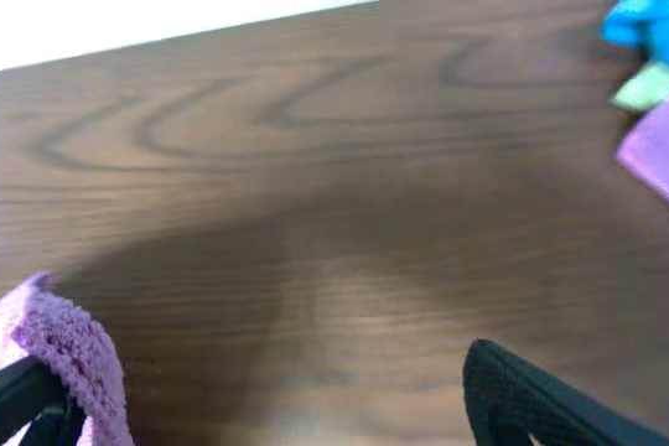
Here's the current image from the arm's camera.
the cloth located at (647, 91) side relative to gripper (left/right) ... right
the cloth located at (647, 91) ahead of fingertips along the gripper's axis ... 18.5 cm
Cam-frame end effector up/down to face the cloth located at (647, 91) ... up
